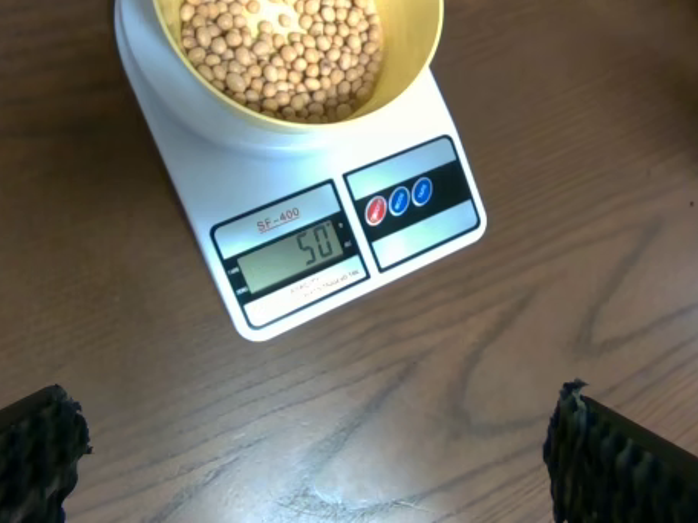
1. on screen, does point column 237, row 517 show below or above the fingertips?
below
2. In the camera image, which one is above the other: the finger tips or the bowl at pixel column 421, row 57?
the bowl at pixel column 421, row 57
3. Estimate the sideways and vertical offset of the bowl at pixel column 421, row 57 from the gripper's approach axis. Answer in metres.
0.043 metres right and 0.052 metres up
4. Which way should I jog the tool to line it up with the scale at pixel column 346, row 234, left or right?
right
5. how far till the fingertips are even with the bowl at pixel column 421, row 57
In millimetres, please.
153 millimetres
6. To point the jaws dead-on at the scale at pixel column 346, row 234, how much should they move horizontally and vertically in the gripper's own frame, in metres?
0.014 metres right and 0.034 metres down
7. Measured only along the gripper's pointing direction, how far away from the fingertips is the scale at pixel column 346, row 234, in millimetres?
163 millimetres
